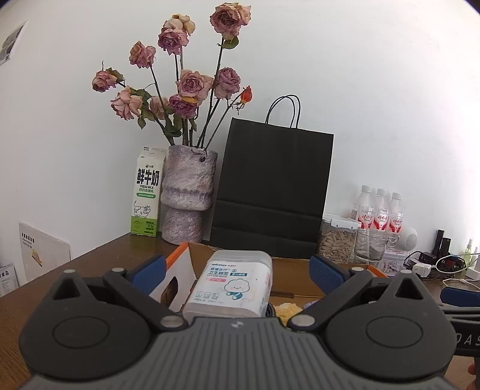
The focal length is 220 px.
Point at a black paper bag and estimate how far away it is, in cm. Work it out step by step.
Position in the image: (275, 169)
Edges: (222, 165), (327, 184)
Size in the image = sqrt((327 - 222)^2 + (184 - 165)^2) = 107 px
Actual size ≈ 24.6 cm
Distance = focal length * actual size / size in the image = 220 * 24.6 / 107 = 50.6 cm
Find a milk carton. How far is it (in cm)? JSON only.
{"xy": [150, 160], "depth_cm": 53.3}
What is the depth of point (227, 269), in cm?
19.5
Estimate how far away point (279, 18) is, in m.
0.562
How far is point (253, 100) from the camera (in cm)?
59.4
